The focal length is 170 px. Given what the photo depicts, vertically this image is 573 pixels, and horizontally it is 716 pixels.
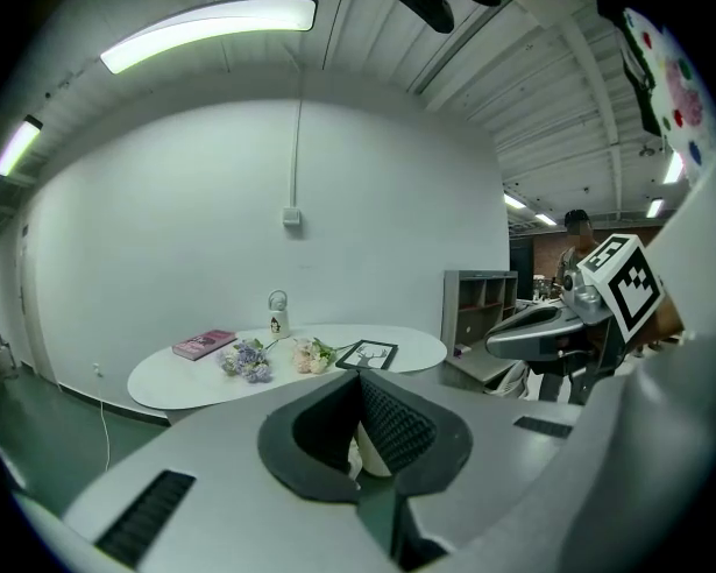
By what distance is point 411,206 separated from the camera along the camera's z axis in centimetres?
106.7

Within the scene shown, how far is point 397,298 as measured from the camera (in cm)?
108.6

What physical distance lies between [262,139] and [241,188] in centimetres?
33.6

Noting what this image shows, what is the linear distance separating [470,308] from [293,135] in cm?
163.4

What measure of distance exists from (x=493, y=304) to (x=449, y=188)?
0.997 metres

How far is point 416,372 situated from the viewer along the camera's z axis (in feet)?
1.613

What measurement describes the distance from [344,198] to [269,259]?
1.744 ft

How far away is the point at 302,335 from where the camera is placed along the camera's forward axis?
78.0cm

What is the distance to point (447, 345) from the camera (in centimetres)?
116.2

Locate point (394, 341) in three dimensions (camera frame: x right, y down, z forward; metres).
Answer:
(0.148, 0.229, 0.698)

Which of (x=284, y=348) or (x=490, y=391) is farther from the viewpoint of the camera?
(x=490, y=391)

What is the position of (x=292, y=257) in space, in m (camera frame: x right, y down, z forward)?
(-0.345, -0.151, 0.891)

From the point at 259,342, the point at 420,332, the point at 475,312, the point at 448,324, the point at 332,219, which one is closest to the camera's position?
the point at 259,342

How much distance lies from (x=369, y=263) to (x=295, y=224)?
46.5 centimetres

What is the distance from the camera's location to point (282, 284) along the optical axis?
88.7cm

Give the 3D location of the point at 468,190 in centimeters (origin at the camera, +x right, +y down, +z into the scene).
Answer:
(93.3, -81.2, 122.5)

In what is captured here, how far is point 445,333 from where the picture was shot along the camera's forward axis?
1.190m

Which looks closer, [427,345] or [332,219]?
[427,345]

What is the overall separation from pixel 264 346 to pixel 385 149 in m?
1.335

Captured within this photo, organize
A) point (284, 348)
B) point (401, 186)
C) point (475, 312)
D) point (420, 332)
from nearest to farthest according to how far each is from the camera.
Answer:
point (284, 348)
point (420, 332)
point (401, 186)
point (475, 312)

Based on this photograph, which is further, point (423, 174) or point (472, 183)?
point (472, 183)

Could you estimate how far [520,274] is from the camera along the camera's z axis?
1570mm

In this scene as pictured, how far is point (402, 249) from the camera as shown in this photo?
1069 millimetres
